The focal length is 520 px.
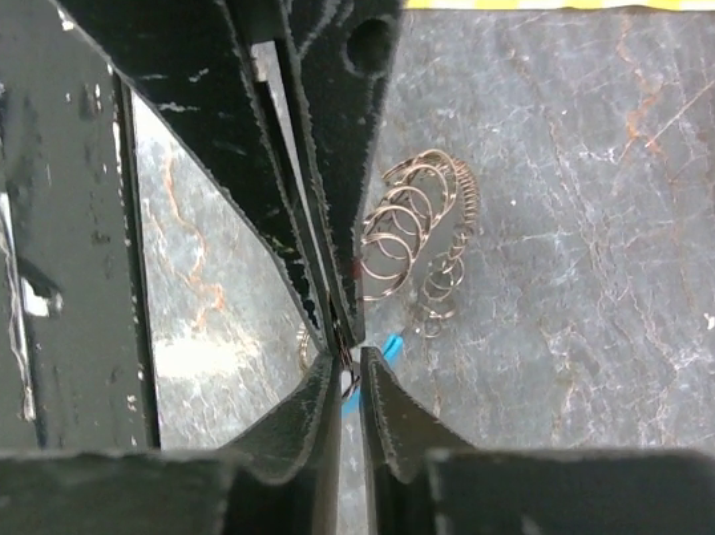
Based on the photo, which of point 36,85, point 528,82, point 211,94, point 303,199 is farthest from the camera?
point 528,82

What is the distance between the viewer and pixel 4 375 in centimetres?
28.5

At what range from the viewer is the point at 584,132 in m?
0.318

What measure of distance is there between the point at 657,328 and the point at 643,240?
0.057 metres

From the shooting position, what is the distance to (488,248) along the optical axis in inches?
12.40

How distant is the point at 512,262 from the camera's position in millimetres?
317

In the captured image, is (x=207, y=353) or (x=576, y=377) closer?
(x=207, y=353)

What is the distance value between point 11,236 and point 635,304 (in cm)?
37.1

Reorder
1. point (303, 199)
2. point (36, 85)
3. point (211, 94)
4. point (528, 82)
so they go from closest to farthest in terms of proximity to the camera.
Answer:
point (211, 94) → point (303, 199) → point (36, 85) → point (528, 82)

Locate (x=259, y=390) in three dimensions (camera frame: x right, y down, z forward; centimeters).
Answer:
(-5.8, 7.3, 30.4)

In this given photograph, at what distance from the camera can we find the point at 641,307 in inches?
12.89

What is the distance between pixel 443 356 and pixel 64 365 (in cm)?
21.9

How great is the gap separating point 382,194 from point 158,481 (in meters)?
0.276

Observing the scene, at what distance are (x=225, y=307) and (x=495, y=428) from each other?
0.594ft

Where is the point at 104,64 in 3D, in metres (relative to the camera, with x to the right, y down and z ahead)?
(-0.139, -0.112, 0.287)

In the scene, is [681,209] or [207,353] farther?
[681,209]

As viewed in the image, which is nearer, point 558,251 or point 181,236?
point 181,236

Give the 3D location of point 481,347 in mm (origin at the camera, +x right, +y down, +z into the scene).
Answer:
(76, 49, 317)

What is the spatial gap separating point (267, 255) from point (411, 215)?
0.286 ft

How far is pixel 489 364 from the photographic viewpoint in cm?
31.8

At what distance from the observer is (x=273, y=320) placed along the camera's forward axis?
0.995ft

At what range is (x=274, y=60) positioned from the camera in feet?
0.266

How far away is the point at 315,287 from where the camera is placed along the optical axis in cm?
11.6
